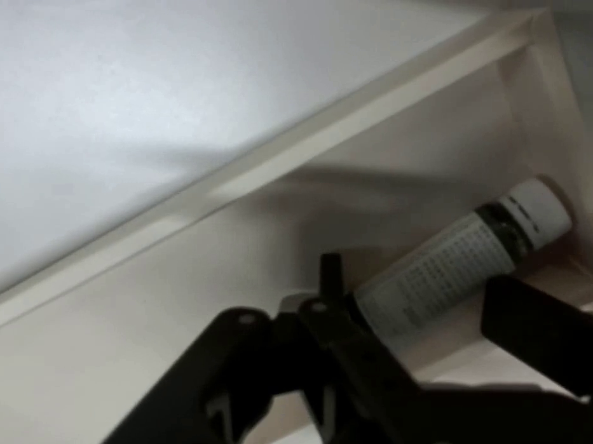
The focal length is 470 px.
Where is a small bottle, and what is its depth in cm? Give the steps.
Position in the image: (477, 249)
Edge pixels: (364, 321), (558, 199)
Span in the image = sqrt((558 - 364)^2 + (321 - 199)^2) = 229 px
Real span ≈ 7.6 cm
Distance from the camera = focal length * real span / span in the image = 470 * 7.6 / 229 = 15.6 cm
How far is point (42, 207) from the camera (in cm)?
15.1
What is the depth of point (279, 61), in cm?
14.0
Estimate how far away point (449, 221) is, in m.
0.166
